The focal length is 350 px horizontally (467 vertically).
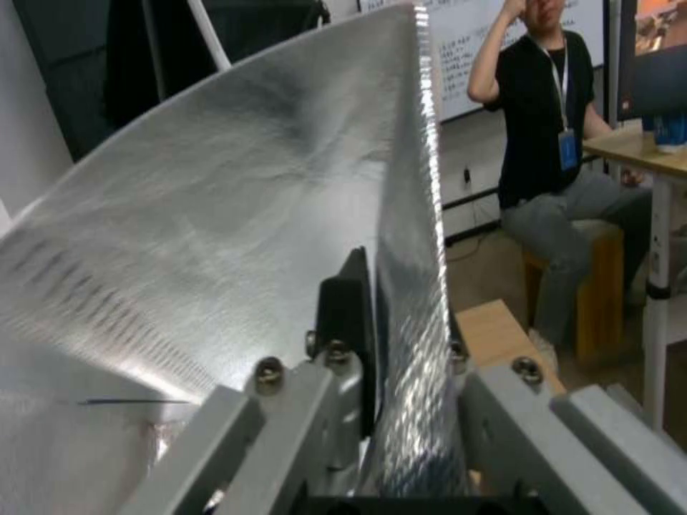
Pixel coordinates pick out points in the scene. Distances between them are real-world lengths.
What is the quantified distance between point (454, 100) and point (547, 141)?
957 mm

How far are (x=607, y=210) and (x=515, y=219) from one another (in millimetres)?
353

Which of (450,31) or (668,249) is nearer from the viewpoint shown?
(668,249)

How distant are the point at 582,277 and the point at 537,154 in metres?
0.43

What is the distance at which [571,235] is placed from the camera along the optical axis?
52.12 inches

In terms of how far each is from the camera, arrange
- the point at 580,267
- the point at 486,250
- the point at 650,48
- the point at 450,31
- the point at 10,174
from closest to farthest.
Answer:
the point at 10,174 → the point at 650,48 → the point at 580,267 → the point at 450,31 → the point at 486,250

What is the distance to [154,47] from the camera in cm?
101.1

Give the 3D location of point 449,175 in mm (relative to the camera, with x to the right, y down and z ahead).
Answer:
(810, -495, 2714)

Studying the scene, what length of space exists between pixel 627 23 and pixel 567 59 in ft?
2.18

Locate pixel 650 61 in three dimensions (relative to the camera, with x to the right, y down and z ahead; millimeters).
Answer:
(723, -354, 819)

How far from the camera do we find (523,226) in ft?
4.99

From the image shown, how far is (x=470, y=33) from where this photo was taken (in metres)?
2.19

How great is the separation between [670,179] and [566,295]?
555 mm

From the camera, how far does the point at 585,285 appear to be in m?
1.42

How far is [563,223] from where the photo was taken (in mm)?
1369

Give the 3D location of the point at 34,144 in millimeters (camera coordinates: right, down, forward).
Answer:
(-635, -178, 698)

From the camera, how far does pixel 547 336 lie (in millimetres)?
1439

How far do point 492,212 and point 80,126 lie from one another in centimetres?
267.2

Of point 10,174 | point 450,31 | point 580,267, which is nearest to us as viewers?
point 10,174

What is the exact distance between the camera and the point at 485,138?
2.64 meters

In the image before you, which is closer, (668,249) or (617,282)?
(668,249)

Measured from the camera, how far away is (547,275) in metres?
1.39

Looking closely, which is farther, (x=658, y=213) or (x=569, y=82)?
(x=569, y=82)
